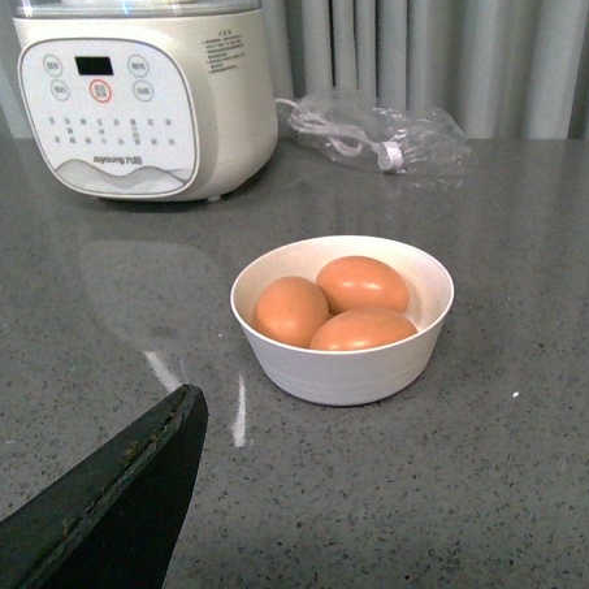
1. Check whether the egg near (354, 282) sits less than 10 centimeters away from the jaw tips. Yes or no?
No.
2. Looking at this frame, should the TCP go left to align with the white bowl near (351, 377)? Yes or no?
Yes.
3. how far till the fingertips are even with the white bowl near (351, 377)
0.109 meters.
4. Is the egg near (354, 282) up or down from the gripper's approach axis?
Down.
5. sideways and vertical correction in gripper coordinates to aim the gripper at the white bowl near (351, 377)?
0.015 meters to the left, 0.088 meters down.
